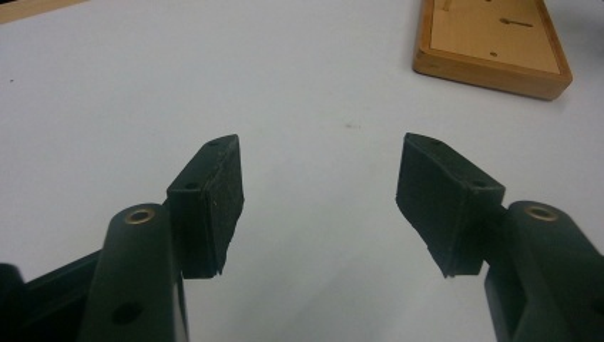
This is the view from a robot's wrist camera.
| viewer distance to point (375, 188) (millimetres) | 192 |
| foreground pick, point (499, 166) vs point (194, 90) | point (499, 166) |
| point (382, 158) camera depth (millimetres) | 208 |
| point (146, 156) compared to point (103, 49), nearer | point (146, 156) |
